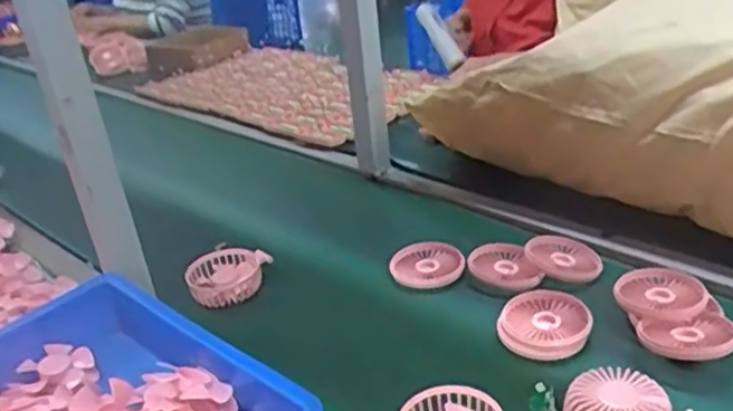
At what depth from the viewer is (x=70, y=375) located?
785 mm

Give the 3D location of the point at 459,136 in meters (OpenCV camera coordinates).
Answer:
(0.138, -0.102, 1.080)

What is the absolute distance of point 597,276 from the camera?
857 mm

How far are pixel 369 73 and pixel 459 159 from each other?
26.2 cm

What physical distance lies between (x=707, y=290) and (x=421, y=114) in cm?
47.1

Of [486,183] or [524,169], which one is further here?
[486,183]

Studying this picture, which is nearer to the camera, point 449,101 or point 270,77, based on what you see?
point 449,101

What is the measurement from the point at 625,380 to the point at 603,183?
15.31 inches

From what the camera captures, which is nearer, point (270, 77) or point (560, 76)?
point (560, 76)

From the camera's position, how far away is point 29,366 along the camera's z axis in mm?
786

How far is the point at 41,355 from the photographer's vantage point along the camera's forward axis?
0.80m

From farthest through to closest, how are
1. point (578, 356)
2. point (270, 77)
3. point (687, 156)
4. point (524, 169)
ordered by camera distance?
point (270, 77), point (524, 169), point (687, 156), point (578, 356)

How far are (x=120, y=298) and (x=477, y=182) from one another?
0.67 meters

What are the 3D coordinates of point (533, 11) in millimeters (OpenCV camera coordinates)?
(351, -407, 1527)

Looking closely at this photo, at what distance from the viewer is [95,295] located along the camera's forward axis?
0.83 meters

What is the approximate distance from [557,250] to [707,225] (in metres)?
0.18

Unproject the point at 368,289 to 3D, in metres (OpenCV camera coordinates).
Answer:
(0.002, 0.105, 0.907)

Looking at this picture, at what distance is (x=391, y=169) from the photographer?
1191 millimetres

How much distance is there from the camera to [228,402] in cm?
67.3

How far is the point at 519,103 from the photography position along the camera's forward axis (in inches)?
38.37

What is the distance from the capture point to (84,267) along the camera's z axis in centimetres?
109.1

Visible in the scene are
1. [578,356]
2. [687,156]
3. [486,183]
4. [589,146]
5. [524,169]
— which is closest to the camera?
[578,356]

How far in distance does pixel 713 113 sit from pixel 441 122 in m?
0.38
